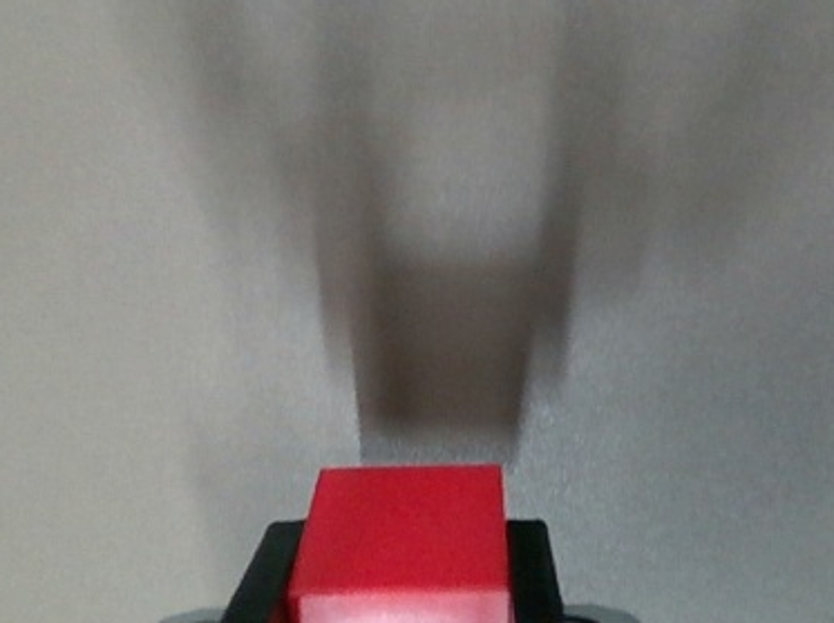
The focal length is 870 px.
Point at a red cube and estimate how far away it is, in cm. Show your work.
Pixel: (401, 604)
Opposite edges: (292, 614), (511, 609)
Size in the image = sqrt((511 - 292)^2 + (614 - 609)^2) = 219 px
Physical size ≈ 3.4 cm
Depth = focal length * physical size / size in the image = 870 * 3.4 / 219 = 13.5 cm
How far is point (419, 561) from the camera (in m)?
0.137
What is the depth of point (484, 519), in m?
0.146
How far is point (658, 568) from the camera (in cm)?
20.4
